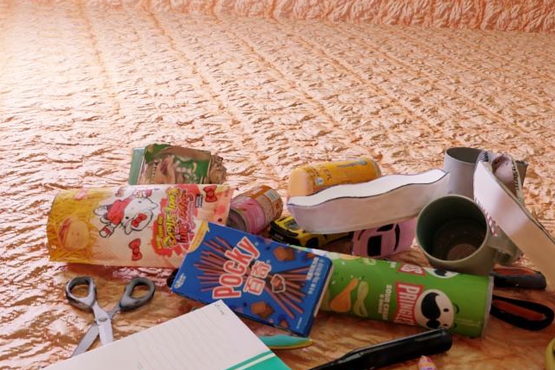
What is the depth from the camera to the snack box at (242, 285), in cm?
84.0
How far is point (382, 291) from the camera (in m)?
0.842
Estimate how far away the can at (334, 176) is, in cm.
121.4
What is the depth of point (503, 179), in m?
1.048
